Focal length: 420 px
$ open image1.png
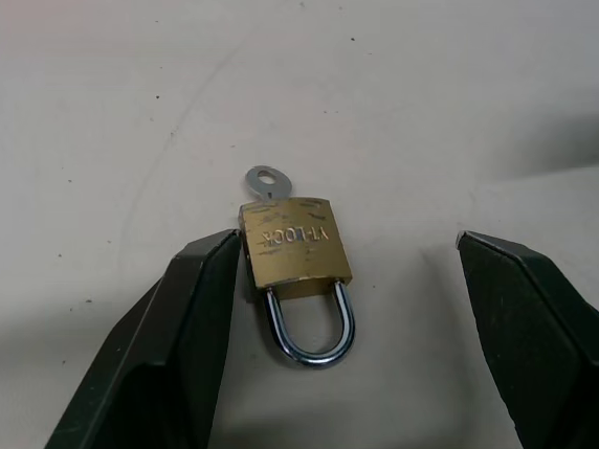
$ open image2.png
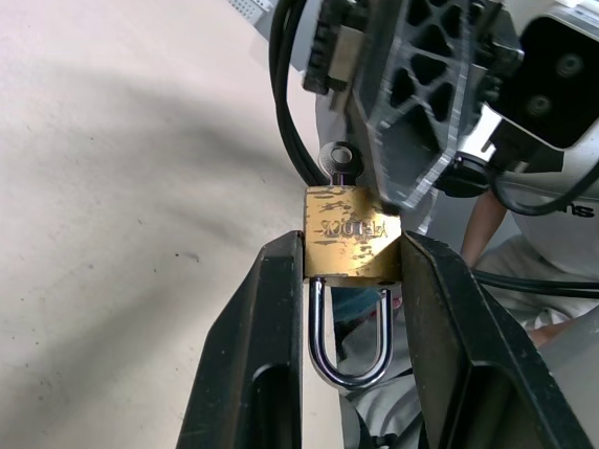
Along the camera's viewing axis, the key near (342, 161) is 10.5 centimeters out.
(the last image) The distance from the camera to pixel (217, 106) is 35.2 centimeters.
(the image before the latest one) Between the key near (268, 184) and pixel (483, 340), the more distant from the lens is the key near (268, 184).
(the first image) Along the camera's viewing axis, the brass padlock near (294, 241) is 9.6 centimeters out.
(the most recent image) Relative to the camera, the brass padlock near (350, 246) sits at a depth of 9.6 centimeters.
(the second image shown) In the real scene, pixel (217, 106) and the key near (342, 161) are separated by 27.3 centimeters, point to point.
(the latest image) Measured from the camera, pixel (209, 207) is 25.7 centimeters away.
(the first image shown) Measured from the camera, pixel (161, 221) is 10.4 centimeters away.
